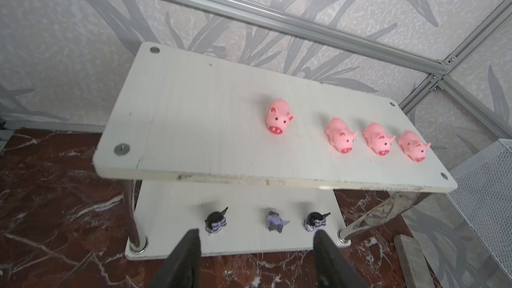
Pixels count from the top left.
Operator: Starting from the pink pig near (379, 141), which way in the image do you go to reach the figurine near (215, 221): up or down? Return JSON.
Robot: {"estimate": "down"}
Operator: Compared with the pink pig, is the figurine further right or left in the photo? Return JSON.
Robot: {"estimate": "left"}
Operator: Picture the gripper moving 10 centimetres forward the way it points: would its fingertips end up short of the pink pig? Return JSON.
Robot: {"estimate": true}
